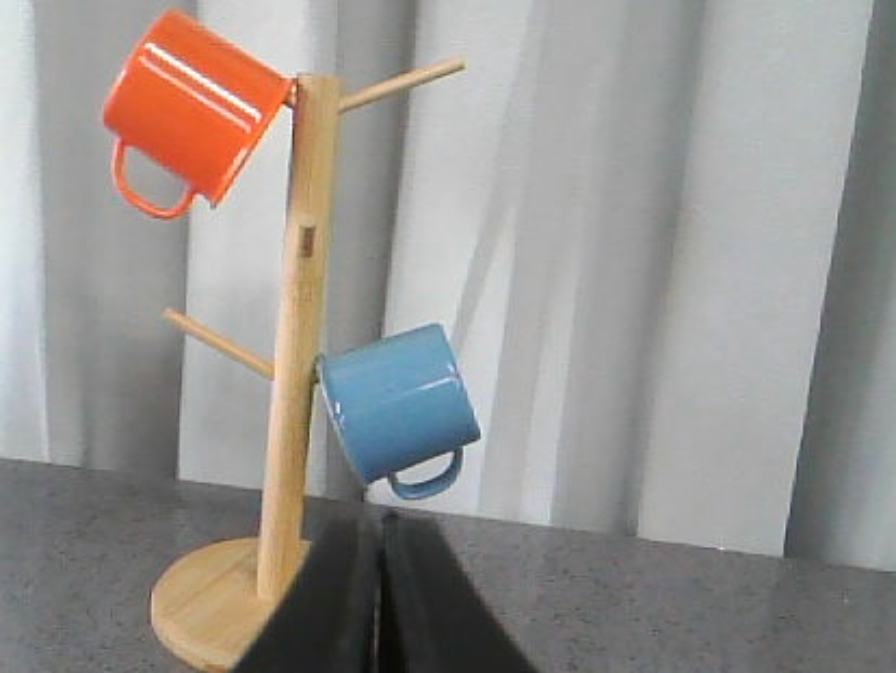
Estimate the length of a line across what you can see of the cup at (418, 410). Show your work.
Actual span: about 6.7 cm
Endpoints: (338, 438), (465, 395)
Apparent span = sqrt((465 - 338)^2 + (438 - 395)^2) = 134 px
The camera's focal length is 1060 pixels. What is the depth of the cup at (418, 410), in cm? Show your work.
Distance from the camera = focal length * actual span / apparent span = 1060 * 6.7 / 134 = 53.0 cm
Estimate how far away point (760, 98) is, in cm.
61.7
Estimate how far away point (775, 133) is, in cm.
62.0
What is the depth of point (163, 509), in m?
0.684
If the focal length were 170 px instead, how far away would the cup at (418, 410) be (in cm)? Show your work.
Distance from the camera = focal length * actual span / apparent span = 170 * 6.7 / 134 = 8.5 cm
